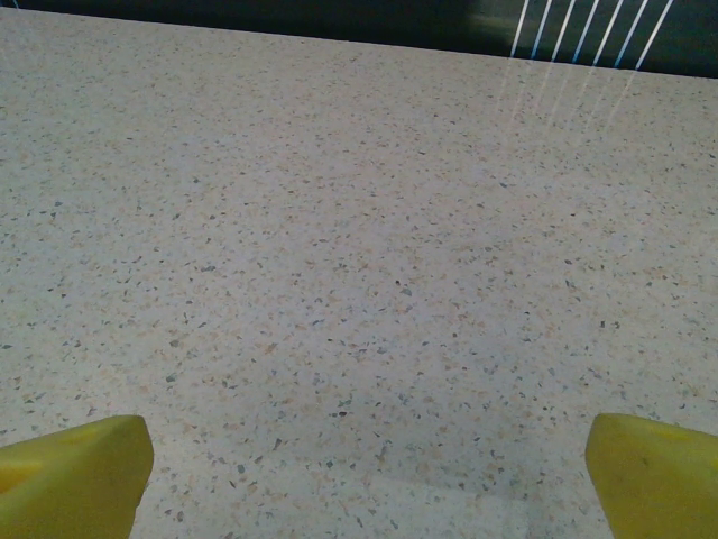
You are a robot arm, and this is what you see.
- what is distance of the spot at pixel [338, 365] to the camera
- Roughly 19.2 centimeters
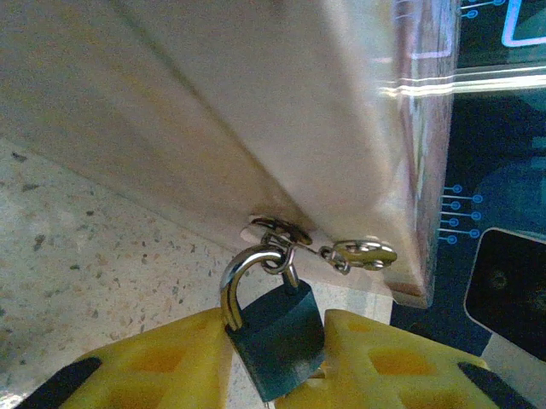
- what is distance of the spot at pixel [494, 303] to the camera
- Roughly 13.6 centimeters
